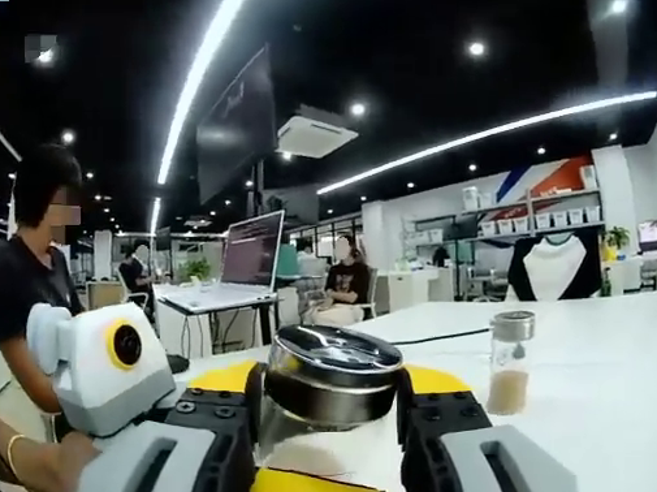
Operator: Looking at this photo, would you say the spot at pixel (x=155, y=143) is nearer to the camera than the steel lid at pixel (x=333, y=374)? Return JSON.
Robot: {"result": false}
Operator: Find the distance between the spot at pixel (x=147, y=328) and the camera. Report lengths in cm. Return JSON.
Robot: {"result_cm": 13.5}
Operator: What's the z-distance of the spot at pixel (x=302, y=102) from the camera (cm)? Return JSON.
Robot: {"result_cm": 303.1}
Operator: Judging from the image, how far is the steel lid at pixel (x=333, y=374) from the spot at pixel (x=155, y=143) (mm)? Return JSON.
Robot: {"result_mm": 4423}
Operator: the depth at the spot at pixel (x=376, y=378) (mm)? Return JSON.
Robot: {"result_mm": 90}
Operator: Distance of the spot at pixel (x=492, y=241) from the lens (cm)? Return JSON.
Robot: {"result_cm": 450.1}
